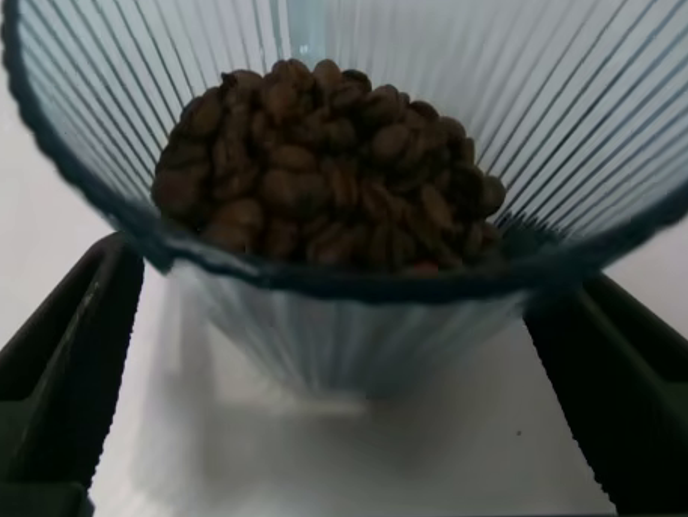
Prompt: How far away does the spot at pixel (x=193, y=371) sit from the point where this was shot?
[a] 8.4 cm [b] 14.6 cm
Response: [b]

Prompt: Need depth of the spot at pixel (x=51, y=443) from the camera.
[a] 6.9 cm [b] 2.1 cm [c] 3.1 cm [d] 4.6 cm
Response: [a]

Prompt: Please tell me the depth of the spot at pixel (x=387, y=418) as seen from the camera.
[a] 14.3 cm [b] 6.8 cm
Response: [a]

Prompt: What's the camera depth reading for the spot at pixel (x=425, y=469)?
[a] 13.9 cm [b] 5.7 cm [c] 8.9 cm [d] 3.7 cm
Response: [a]

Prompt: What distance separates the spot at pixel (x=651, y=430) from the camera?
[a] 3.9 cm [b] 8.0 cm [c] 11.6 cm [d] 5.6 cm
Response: [b]

